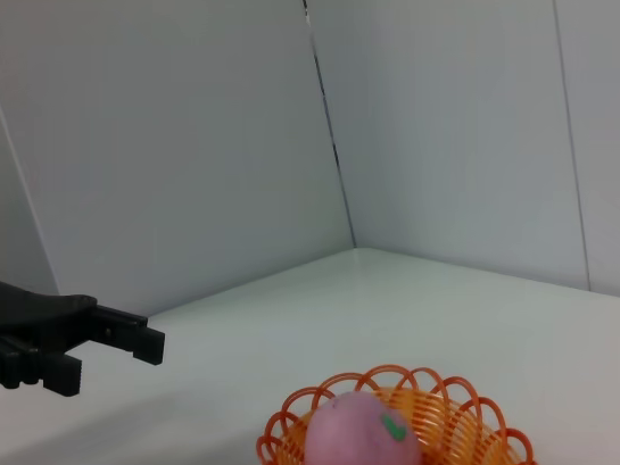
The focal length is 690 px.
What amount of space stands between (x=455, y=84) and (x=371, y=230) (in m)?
0.28

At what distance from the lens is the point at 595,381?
463mm

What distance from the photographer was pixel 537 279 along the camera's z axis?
678 millimetres

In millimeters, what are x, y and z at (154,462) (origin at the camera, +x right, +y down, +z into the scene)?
(-109, 161, 482)

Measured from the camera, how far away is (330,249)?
3.142 feet

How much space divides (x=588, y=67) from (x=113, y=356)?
532mm

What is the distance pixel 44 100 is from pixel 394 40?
0.39 meters

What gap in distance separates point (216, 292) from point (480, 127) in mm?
402

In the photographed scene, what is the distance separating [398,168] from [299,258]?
200 mm

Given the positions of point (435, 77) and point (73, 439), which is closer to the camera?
point (73, 439)

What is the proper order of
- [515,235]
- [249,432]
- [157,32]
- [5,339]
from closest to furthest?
[5,339], [249,432], [515,235], [157,32]

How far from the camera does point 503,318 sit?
0.60 m

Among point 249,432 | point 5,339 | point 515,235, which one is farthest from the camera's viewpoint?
point 515,235

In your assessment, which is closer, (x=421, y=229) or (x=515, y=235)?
(x=515, y=235)

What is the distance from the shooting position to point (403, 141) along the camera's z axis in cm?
79.7

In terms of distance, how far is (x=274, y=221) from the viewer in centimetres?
91.7

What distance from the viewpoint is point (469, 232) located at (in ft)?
2.44

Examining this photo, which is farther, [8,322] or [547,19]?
[547,19]

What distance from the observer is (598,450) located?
1.268 ft

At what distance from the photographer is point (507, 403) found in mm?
458

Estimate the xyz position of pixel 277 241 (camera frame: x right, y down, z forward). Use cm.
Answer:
(-4.4, 1.2, 92.2)

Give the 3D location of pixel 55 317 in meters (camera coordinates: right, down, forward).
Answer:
(-0.152, 0.051, 0.411)

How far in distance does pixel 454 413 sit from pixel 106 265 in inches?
21.64
